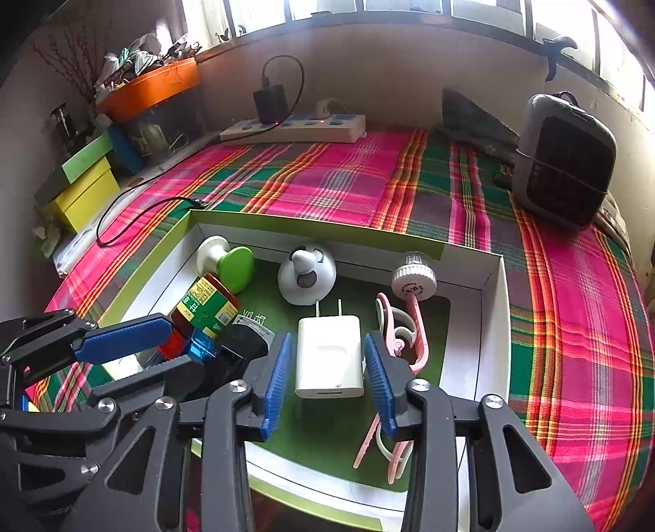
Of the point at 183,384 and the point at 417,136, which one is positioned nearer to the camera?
the point at 183,384

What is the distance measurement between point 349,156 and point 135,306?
286 mm

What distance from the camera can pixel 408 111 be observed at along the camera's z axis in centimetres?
34.2

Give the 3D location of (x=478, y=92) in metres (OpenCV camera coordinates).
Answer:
(0.236, -0.282, 0.258)

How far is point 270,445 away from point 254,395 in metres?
0.057

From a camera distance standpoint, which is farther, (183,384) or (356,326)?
(356,326)

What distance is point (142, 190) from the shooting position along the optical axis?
1.136ft

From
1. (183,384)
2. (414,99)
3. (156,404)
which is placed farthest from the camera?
(414,99)

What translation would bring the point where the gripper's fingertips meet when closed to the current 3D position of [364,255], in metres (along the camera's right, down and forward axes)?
(0.023, -0.049, 0.029)

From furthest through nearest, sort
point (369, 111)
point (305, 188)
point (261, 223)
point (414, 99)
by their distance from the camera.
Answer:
point (369, 111) > point (414, 99) > point (305, 188) > point (261, 223)

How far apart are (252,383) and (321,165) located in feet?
0.864

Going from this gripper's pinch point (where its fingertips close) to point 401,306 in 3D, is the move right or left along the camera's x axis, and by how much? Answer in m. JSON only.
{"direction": "right", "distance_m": 0.046}

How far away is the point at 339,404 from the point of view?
118 millimetres

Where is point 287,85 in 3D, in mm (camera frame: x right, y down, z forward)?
(-72, -359, 375)

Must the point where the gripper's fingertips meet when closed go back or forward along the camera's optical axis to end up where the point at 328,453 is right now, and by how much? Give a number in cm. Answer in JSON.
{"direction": "back", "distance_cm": 2.7}

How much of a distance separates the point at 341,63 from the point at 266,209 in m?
0.317

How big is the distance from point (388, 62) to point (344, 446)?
472mm

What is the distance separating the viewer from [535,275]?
0.500 ft

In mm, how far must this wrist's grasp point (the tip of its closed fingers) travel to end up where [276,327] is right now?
39

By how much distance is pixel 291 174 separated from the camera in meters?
0.270

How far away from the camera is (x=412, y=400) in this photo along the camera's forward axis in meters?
0.074

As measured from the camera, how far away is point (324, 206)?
22.8 centimetres

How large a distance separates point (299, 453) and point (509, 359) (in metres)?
0.110

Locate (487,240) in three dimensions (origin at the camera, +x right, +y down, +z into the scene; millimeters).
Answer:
(138, -29, 181)

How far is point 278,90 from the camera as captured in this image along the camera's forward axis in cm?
32.9

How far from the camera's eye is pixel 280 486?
91mm

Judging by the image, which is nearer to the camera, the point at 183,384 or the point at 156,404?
the point at 156,404
